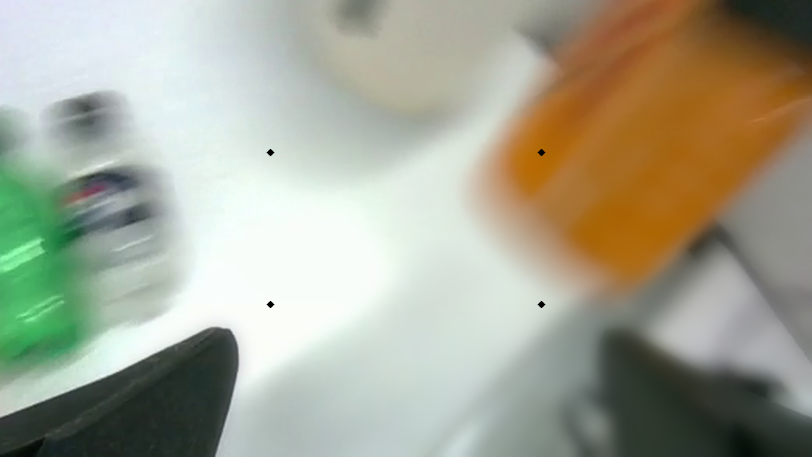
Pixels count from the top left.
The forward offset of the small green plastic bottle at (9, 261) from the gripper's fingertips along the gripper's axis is 15cm.
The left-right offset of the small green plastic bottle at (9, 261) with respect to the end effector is 25cm to the left.
